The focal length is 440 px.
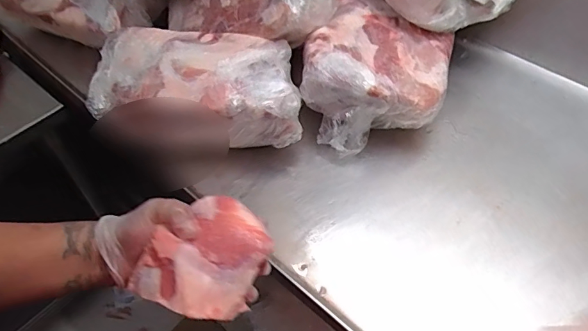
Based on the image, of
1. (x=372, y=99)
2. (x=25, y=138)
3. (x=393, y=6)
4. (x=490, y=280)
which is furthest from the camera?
(x=25, y=138)

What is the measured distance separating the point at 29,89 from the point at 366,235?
74.0 cm

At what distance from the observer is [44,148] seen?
90.0 centimetres

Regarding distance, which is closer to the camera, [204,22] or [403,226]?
[403,226]

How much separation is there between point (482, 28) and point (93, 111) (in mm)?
759

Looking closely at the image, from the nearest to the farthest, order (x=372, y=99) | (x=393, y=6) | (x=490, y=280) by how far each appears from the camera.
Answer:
(x=490, y=280), (x=372, y=99), (x=393, y=6)

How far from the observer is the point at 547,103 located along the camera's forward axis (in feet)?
2.674

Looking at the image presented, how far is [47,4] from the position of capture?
0.851 meters

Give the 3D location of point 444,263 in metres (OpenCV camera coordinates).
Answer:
(0.219, 0.143, 0.640)

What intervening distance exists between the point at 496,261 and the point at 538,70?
44.4 cm

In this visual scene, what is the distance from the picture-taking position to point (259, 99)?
0.660 metres

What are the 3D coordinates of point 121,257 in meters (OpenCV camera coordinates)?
(-0.171, 0.091, 0.435)

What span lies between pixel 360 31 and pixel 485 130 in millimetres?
288

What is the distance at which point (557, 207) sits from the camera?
26.87 inches

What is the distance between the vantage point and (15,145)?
0.882 m

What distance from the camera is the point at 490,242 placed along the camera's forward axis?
0.654 m

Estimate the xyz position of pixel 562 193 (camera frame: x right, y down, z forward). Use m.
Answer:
(0.427, 0.044, 0.699)

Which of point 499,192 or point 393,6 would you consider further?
point 393,6

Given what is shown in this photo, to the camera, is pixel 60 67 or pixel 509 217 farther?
pixel 60 67

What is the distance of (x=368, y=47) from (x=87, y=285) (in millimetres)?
550

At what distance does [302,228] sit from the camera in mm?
675

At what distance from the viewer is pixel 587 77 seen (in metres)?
0.834

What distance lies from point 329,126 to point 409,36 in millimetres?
228
